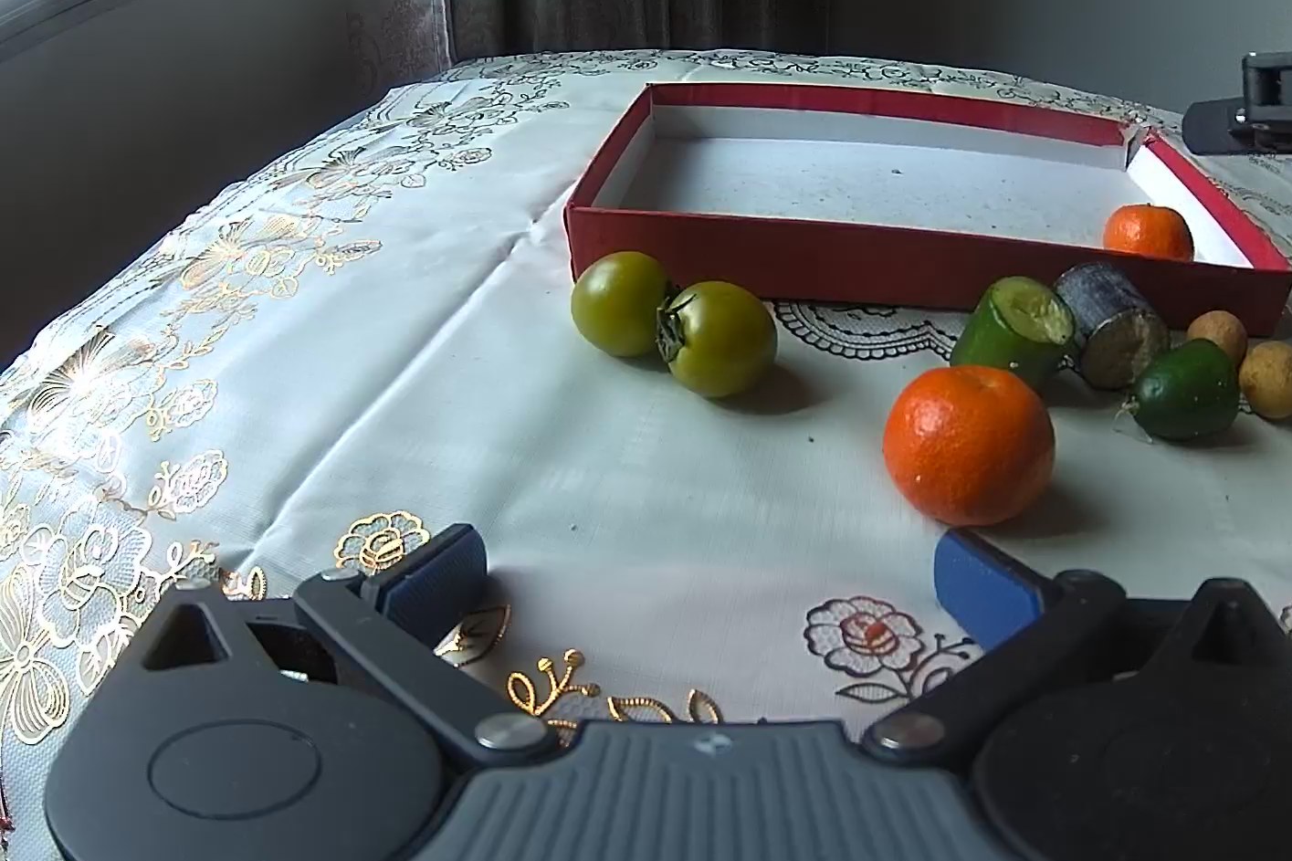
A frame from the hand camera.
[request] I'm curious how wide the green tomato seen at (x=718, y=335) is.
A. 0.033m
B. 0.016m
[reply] A
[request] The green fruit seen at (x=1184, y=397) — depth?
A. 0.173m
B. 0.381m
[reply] A
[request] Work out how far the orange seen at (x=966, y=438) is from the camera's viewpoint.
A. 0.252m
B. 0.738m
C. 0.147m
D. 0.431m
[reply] C
